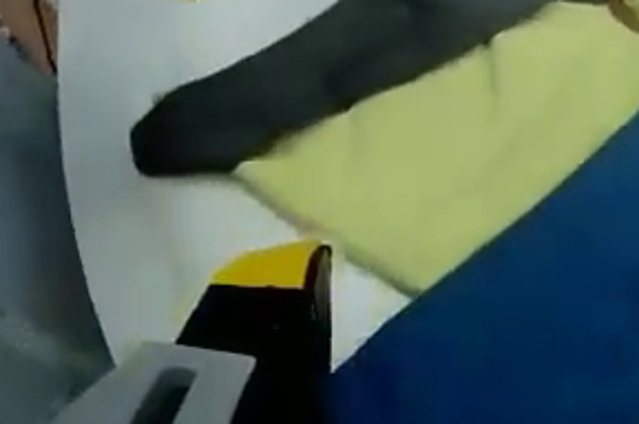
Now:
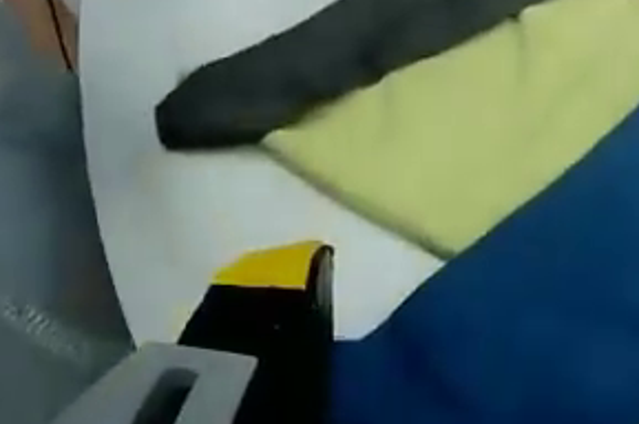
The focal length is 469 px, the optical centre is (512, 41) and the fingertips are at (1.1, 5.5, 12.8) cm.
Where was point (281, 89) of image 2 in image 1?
[254, 115]
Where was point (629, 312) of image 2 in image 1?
[597, 346]
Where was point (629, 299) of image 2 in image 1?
[597, 333]
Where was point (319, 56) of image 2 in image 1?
[292, 81]
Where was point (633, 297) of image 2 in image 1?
[601, 331]
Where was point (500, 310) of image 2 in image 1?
[469, 344]
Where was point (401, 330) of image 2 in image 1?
[371, 363]
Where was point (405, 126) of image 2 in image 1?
[375, 157]
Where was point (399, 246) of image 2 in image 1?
[367, 282]
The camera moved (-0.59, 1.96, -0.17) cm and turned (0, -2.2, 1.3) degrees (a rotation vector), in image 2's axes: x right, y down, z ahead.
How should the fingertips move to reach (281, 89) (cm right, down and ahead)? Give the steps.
In image 1: (254, 115)
Lens distortion: too large to triangulate
Depth: about 25.8 cm
Right of the camera: about -14.0 cm
Down from the camera: about 2.9 cm
Offset = (right, down, depth) - fingertips = (-14.0, 2.9, 25.8) - (1.1, 5.5, 12.8) = (-15.1, -2.6, 13.0) cm
Between the fingers? no
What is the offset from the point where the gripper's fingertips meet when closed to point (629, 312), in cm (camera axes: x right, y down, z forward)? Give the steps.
In image 1: (597, 346)
Lens distortion: too large to triangulate
Depth: about 17.4 cm
Right of the camera: about 5.0 cm
Down from the camera: about 11.7 cm
Offset = (right, down, depth) - fingertips = (5.0, 11.7, 17.4) - (1.1, 5.5, 12.8) = (3.9, 6.2, 4.6) cm
Between the fingers? no
